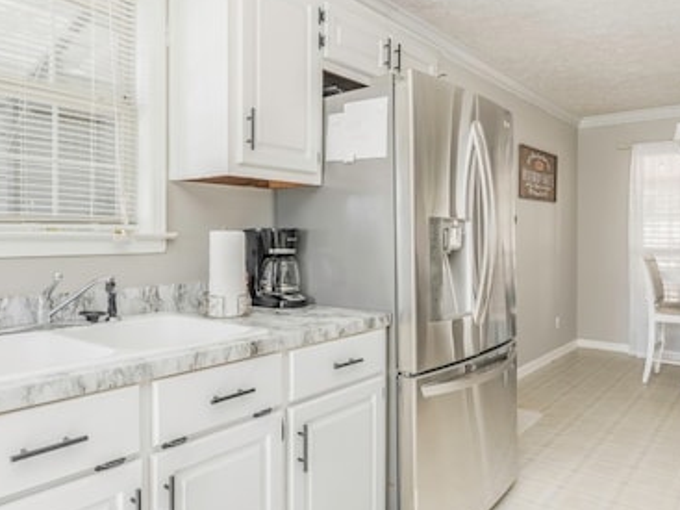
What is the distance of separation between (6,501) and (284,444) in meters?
0.78

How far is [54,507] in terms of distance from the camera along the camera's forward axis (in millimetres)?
1176

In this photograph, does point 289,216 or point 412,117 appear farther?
point 289,216

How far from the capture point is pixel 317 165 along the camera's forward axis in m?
2.25

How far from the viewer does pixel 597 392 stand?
14.3ft

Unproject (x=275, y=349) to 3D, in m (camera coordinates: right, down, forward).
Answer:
(-0.19, 0.27, 1.66)

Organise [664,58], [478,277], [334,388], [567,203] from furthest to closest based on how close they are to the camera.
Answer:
[567,203]
[664,58]
[478,277]
[334,388]

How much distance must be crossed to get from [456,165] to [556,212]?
3627 mm

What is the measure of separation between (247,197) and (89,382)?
1.29 metres

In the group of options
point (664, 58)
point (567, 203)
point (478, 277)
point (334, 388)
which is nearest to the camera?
point (334, 388)

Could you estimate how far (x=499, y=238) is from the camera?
2.46 m

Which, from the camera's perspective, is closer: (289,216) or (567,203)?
(289,216)

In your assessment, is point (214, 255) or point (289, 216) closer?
point (214, 255)

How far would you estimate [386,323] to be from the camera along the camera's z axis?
2079 millimetres

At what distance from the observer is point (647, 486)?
2758 mm

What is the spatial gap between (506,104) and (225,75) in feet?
10.6

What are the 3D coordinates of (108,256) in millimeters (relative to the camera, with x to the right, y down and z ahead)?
(-791, 4, 1938)

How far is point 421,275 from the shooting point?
206 centimetres

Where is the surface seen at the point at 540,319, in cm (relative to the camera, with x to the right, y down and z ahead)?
(181, 58, 509)

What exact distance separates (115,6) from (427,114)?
1175mm

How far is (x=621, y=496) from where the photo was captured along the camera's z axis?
267 cm

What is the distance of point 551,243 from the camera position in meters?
5.29

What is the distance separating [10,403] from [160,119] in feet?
4.12
